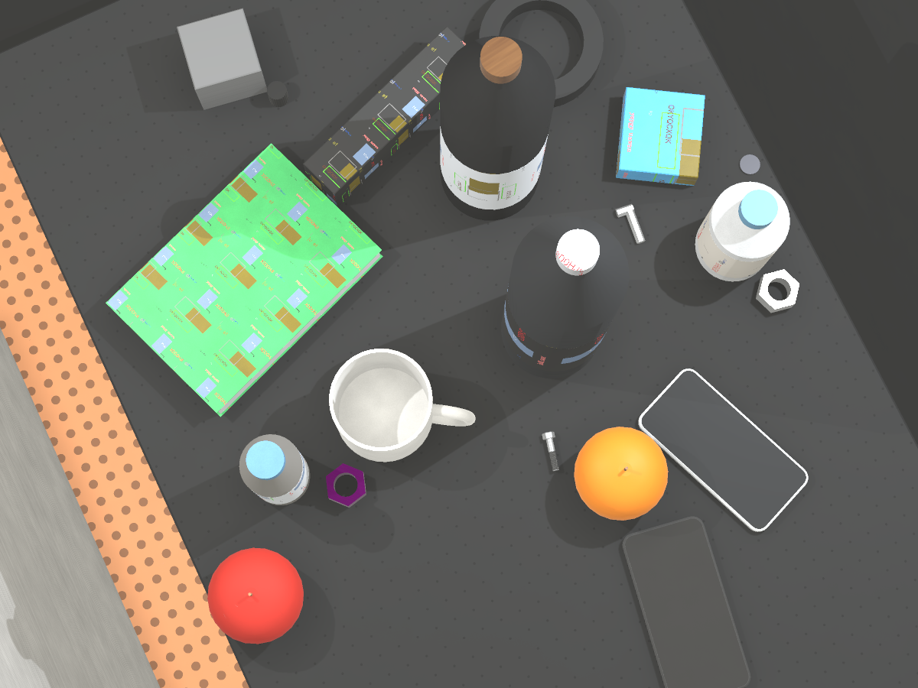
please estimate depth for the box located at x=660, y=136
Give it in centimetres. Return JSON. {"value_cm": 153}
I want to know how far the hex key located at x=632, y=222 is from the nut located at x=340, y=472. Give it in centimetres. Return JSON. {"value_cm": 34}
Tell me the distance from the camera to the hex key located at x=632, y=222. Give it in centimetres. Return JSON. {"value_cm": 154}
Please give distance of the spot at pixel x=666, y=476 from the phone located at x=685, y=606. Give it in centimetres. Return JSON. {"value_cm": 12}
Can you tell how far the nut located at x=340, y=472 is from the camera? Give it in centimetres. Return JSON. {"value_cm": 149}
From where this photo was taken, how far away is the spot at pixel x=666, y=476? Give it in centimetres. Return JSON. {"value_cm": 146}
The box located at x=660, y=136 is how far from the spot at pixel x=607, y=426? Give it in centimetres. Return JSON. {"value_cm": 26}
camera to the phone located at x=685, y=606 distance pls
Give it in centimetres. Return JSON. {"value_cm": 148}
